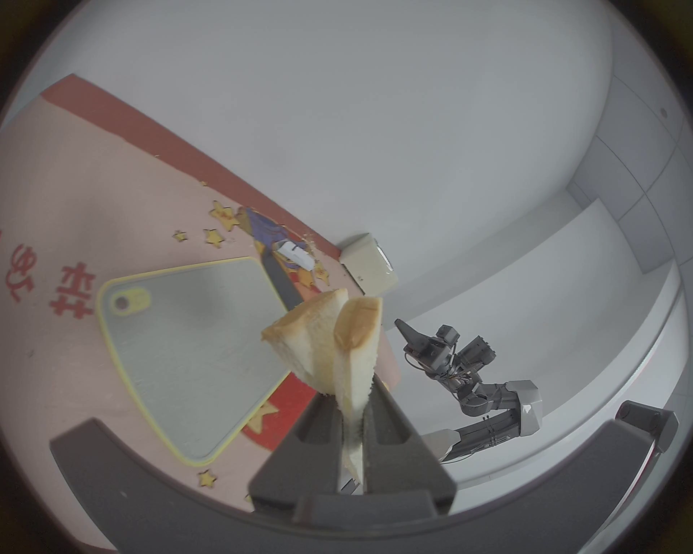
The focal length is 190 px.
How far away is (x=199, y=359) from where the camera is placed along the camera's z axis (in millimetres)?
109

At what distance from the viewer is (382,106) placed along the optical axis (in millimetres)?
306

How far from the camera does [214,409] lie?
100mm

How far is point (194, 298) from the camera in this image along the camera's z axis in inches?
5.07
